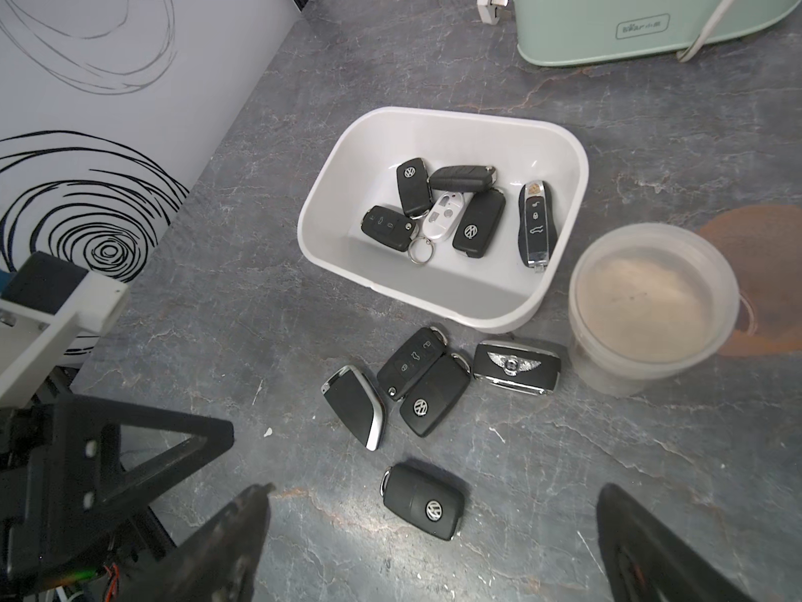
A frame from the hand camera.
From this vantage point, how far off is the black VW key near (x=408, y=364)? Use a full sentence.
The black VW key near (x=408, y=364) has a depth from the camera of 295 millimetres.
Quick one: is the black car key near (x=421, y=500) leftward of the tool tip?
Yep
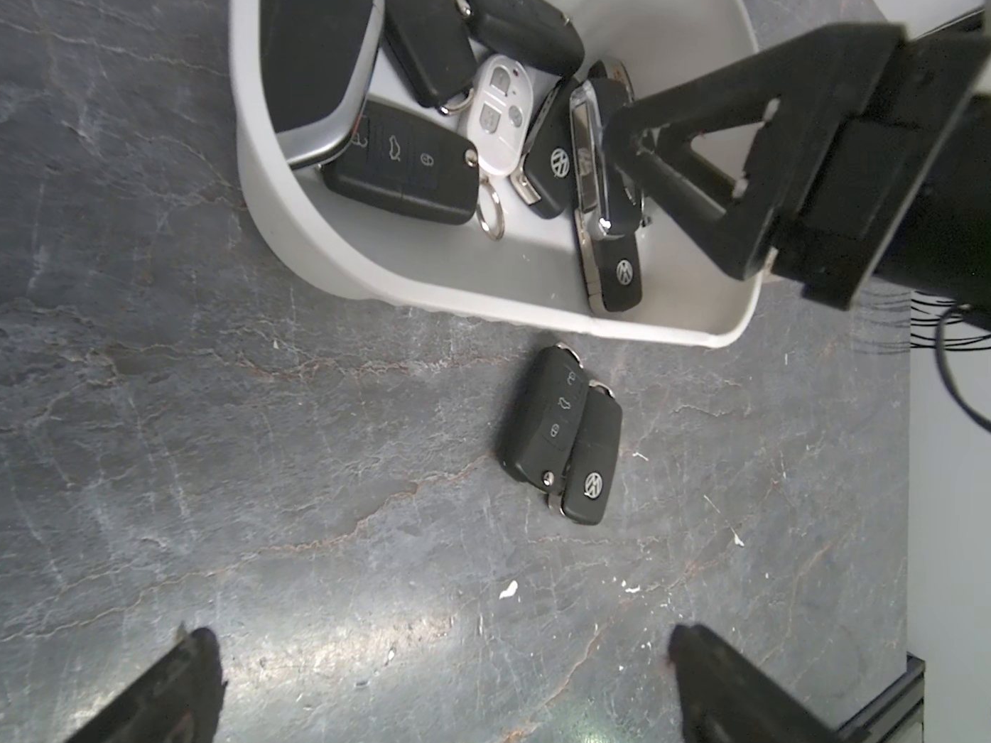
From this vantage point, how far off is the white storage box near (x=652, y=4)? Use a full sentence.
The white storage box has a depth from the camera of 231 millimetres.
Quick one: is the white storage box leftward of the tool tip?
Nope
